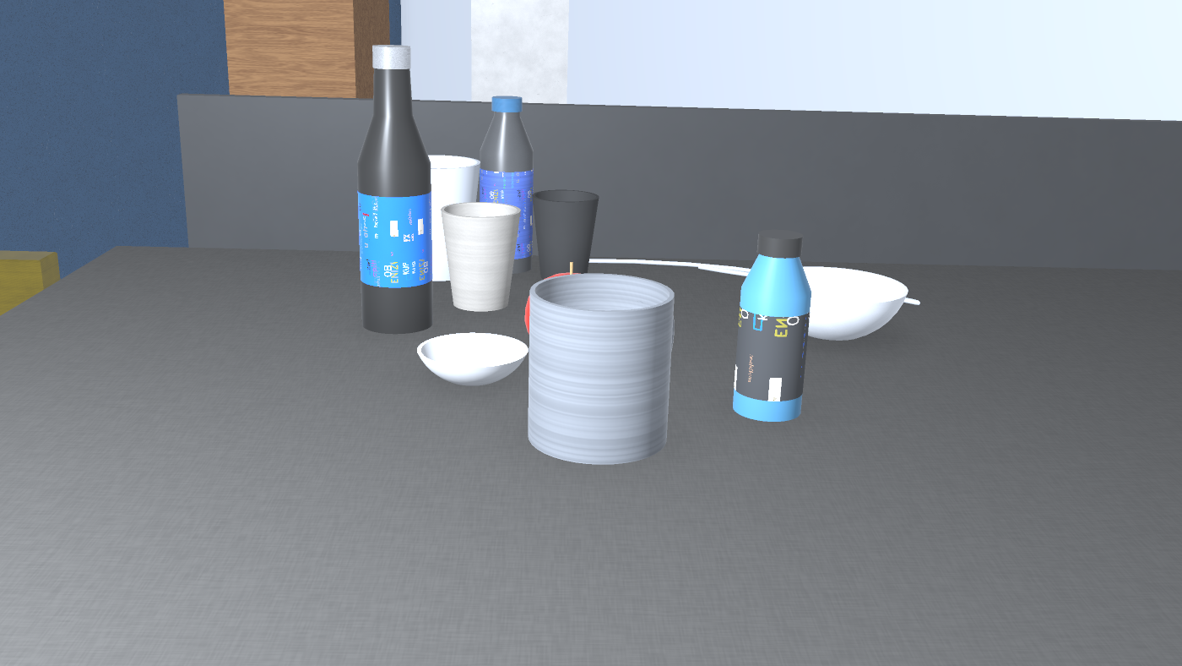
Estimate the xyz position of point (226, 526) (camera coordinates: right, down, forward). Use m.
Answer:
(-0.196, 0.104, 0.608)

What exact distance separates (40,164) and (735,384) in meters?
3.583

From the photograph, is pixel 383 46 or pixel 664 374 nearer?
pixel 664 374

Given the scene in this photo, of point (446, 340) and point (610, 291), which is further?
point (446, 340)

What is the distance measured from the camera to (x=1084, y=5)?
10.238 ft

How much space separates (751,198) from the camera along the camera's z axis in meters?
1.479

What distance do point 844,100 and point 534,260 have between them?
2666 millimetres

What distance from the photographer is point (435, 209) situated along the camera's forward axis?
1077 mm

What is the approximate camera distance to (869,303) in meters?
0.917

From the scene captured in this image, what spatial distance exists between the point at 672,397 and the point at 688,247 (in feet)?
2.306

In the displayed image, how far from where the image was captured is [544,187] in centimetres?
146.8

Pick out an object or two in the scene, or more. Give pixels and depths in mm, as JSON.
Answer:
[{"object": "bottle", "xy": [510, 171], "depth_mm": 1111}, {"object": "cup", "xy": [564, 230], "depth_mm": 1091}]

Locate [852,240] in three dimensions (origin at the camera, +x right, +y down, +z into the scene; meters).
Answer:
(0.347, -0.123, 1.500)

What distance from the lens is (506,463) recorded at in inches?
27.44

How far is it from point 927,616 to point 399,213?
1.767 ft

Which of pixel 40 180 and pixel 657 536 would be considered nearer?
pixel 657 536

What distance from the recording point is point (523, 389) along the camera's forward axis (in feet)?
2.703

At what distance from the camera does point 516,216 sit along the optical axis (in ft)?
3.270
